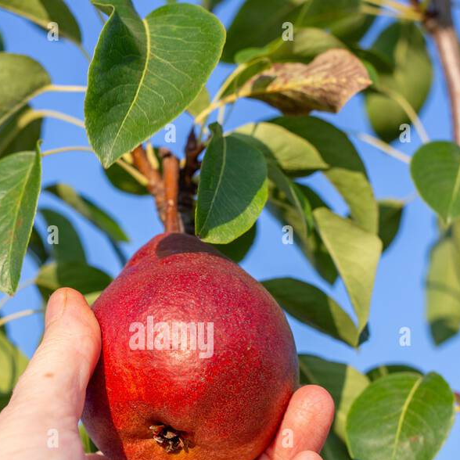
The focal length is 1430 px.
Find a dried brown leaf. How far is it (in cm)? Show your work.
Position in the image: (310, 84)
Edges: (238, 94), (368, 73)
Size in pixels = sqrt((368 - 238)^2 + (94 - 73)^2) = 132 px
Actual size ≈ 4.8 cm
Distance from the camera = focal length * actual size / size in pixels = 1430 * 4.8 / 132 = 52.0 cm
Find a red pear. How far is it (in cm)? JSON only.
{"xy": [187, 365], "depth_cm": 45.5}
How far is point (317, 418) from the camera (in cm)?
48.7
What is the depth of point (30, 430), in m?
0.463
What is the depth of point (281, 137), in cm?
55.0
